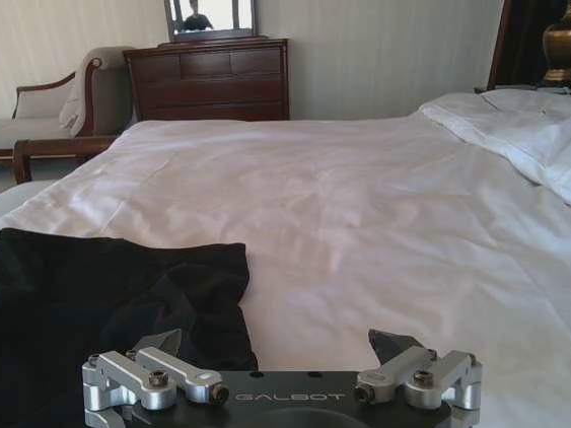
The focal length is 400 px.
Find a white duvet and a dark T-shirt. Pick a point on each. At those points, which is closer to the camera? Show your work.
White duvet: at (390, 225), depth ≈ 63.5 cm
Dark T-shirt: at (199, 22), depth ≈ 305.5 cm
Compare the depths: 63.5 < 305.5
Answer: white duvet
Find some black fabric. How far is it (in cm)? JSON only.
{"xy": [71, 298], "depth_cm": 47.5}
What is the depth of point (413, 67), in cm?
311.7
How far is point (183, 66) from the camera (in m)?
2.793
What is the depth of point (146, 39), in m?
3.170
